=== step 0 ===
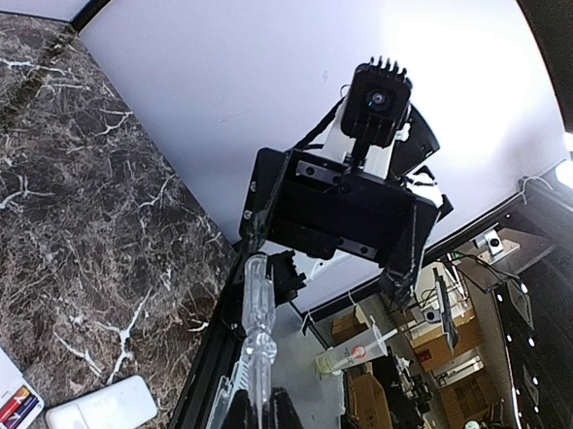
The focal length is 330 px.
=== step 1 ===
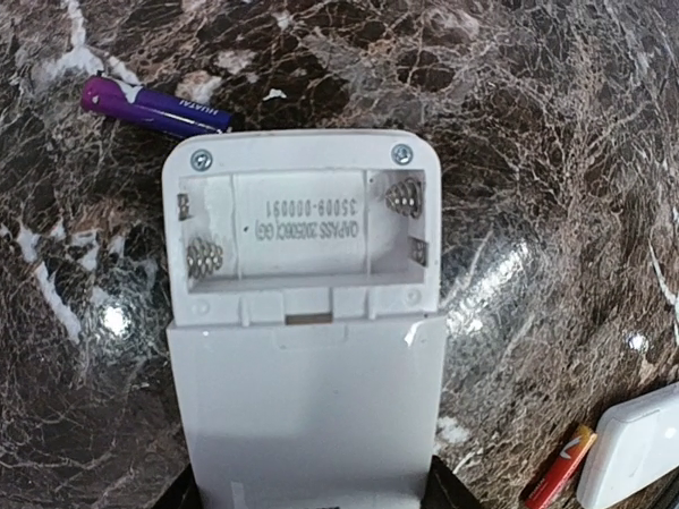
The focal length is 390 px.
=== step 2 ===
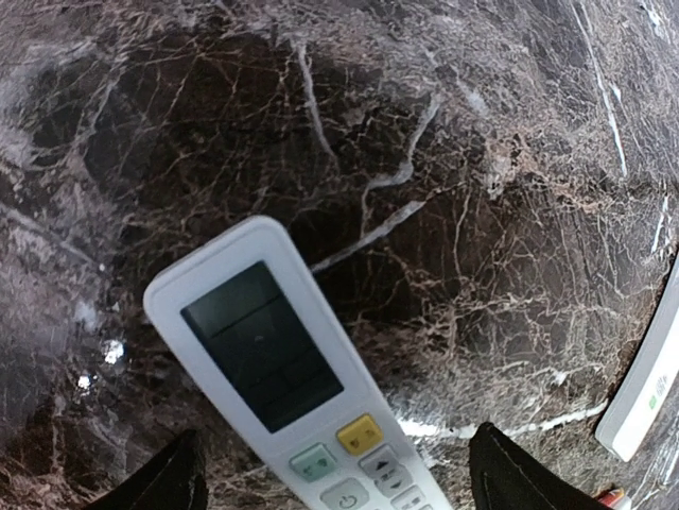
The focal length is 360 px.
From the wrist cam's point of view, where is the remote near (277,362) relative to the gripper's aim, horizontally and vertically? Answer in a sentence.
The sideways and vertical offset from the gripper's axis to the remote near (277,362) is 0.6 in left and 1.3 in up.
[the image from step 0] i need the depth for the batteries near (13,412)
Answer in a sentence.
From the lens, the batteries near (13,412) is about 7.9 in away.
